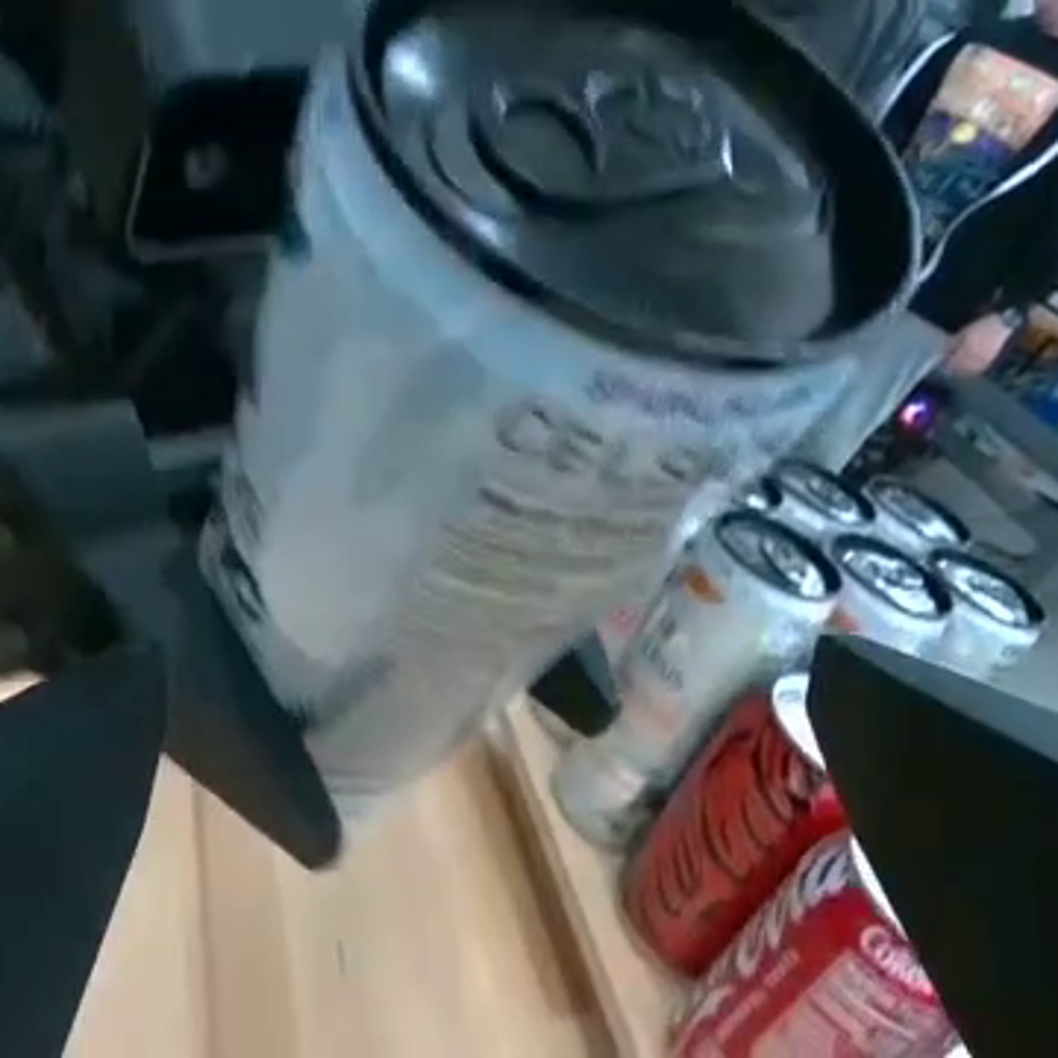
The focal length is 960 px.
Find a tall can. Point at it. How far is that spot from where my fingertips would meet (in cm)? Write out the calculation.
Where the fingertips would meet: at (512, 685), depth ≈ 10.9 cm
Tall can: at (742, 606), depth ≈ 36.0 cm
Ahead = object depth - fingertip depth = 36.0 - 10.9 = 25.1 cm
Right of the fingertips ≈ 11.1 cm
Down from the fingertips ≈ 1.3 cm
Distance = √(ahead² + right² + down²) = √(25.1² + 11.1² + 1.3²) = 27.5 cm
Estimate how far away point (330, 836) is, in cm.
13.3
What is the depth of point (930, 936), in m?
0.087
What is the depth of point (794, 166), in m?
0.099
